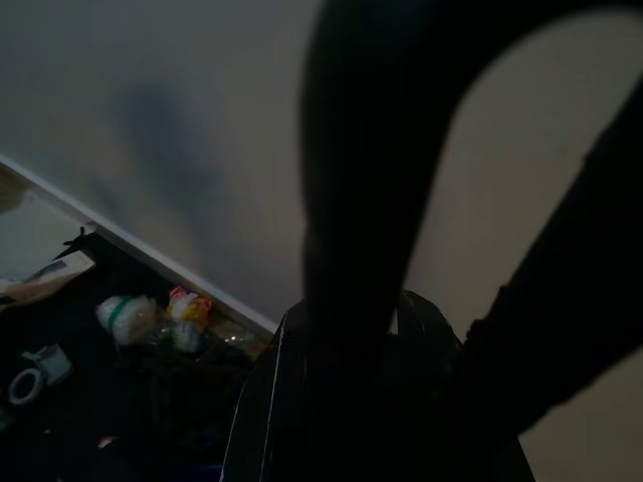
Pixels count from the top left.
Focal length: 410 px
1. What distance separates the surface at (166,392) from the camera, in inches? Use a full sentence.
The surface at (166,392) has a depth from the camera of 26.1 inches.
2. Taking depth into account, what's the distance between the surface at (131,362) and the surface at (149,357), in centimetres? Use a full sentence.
The segment joining the surface at (131,362) and the surface at (149,357) has a length of 3.7 centimetres.
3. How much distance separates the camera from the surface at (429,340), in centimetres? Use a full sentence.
From the viewpoint of this photo, the surface at (429,340) is 8.3 centimetres away.
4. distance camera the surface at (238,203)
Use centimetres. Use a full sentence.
In this image, the depth of the surface at (238,203) is roughly 44.9 centimetres.
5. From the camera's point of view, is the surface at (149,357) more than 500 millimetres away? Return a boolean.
true
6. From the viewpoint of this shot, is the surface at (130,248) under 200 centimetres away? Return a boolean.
true
